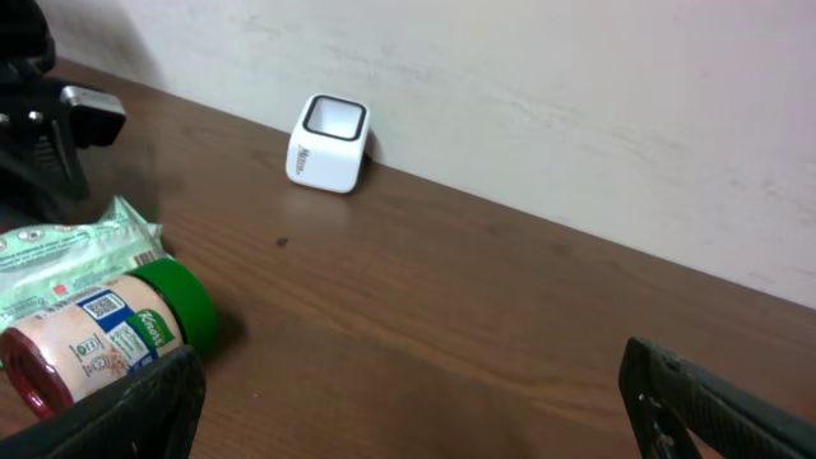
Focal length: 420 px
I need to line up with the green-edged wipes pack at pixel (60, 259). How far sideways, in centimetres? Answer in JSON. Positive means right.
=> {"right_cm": -23.6}
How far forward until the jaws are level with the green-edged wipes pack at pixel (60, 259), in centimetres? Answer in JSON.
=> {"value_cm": 17.2}
